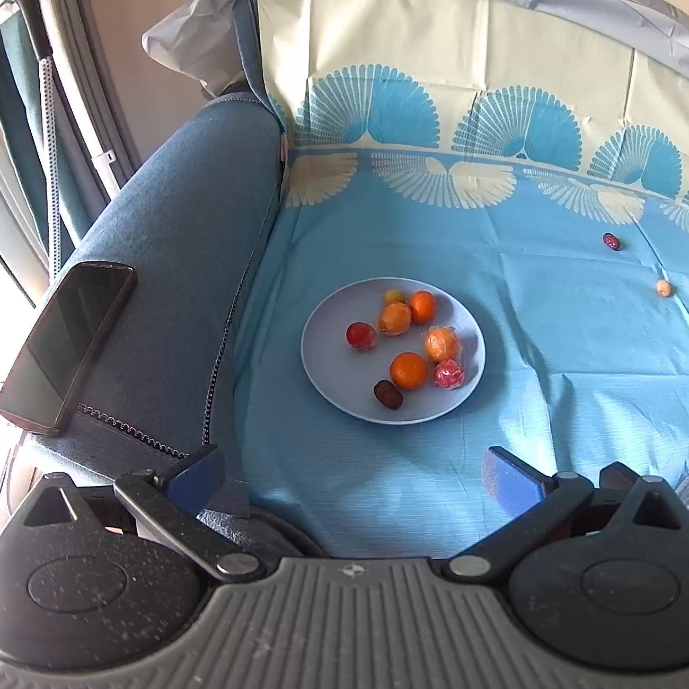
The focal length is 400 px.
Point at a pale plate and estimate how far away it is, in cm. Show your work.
Pixel: (345, 374)
Edge pixels: (301, 351), (485, 351)
Size in pixels = 485 - 301 = 184 px
Physical size ~ 19.6 cm
Depth = focal length * physical size / size in pixels = 400 * 19.6 / 184 = 42.6 cm
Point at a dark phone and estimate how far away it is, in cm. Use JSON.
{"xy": [51, 369], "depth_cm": 23.1}
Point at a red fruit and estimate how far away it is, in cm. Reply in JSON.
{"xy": [360, 333], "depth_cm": 41.8}
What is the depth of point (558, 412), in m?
0.370
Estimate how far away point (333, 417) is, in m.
0.379
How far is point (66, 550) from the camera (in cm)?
5.2
